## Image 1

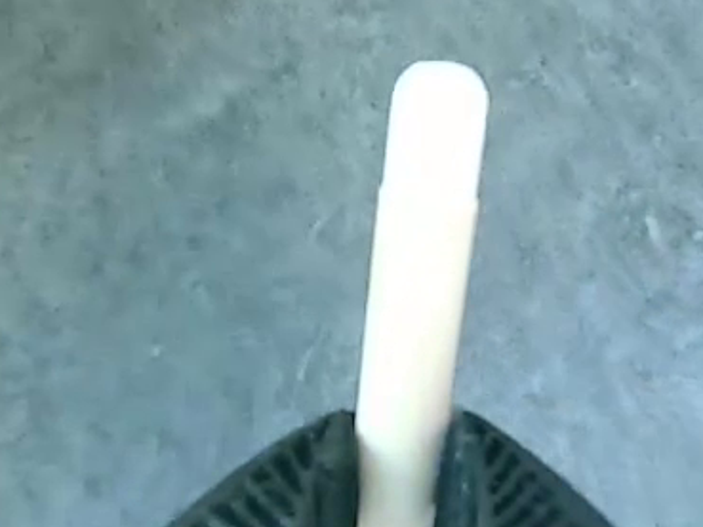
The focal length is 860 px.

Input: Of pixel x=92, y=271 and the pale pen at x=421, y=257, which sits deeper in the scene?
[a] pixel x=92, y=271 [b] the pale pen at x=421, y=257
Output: a
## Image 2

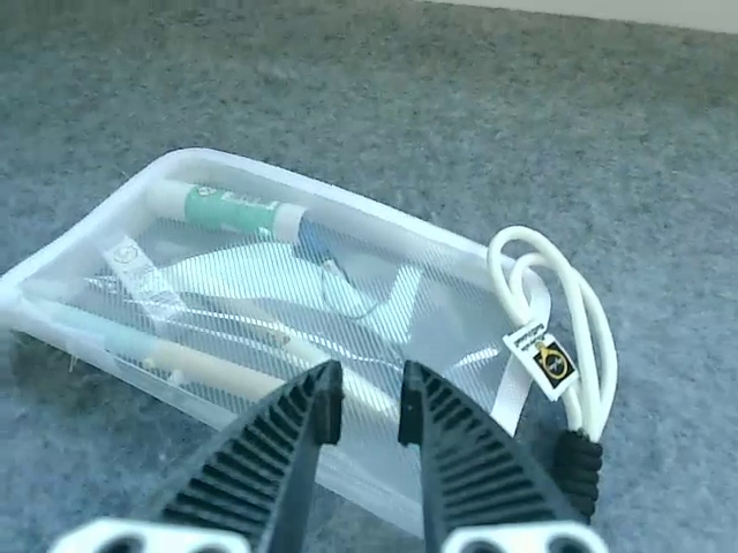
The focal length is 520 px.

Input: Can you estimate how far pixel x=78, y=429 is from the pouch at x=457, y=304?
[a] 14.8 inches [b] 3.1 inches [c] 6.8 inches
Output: c
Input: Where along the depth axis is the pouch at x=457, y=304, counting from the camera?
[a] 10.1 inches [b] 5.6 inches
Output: a
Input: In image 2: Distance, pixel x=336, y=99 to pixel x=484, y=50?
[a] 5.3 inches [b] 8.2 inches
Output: a
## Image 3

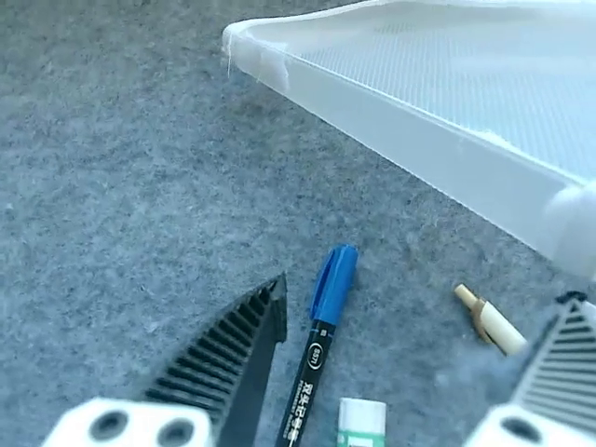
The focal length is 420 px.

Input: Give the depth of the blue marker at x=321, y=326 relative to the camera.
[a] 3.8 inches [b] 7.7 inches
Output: b
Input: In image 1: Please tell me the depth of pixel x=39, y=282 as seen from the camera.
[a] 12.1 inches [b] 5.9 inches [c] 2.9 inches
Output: a
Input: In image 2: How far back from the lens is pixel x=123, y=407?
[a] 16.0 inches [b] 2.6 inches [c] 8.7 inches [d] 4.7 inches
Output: c
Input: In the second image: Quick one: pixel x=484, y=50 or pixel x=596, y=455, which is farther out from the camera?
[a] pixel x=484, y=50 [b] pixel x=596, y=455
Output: a
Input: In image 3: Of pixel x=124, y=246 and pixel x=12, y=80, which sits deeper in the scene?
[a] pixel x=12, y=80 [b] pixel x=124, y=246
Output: a
